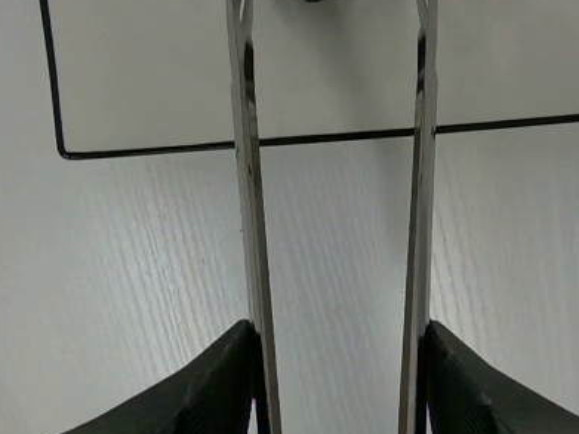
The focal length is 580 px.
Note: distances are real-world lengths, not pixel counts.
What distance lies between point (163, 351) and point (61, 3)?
147mm

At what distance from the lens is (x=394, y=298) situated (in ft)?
0.797

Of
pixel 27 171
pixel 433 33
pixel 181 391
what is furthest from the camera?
pixel 27 171

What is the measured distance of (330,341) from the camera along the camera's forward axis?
9.81 inches

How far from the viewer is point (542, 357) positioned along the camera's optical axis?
0.785 ft

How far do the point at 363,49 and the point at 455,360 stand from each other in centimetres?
14.7

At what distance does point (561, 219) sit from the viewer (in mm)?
229

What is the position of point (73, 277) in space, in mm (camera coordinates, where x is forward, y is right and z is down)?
(258, -93, 27)

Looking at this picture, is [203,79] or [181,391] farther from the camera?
[203,79]

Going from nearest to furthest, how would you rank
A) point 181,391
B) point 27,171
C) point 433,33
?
point 181,391
point 433,33
point 27,171

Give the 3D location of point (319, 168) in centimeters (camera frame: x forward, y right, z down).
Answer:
(23.8, 1.2, -2.0)

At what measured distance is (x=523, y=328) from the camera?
0.782 feet

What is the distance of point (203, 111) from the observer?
9.29 inches

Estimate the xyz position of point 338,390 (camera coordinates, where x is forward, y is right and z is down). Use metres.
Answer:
(0.252, 0.022, 0.077)

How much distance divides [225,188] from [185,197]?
17mm

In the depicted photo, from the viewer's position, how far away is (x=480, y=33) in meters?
0.217

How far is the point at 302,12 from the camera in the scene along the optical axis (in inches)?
8.83

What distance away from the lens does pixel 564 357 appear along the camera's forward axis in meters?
0.238

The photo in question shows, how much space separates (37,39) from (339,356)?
17.9cm

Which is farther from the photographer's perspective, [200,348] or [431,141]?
[200,348]

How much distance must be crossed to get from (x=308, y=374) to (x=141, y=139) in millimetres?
122

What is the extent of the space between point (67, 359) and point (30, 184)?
0.079m

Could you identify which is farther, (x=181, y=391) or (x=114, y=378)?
(x=114, y=378)
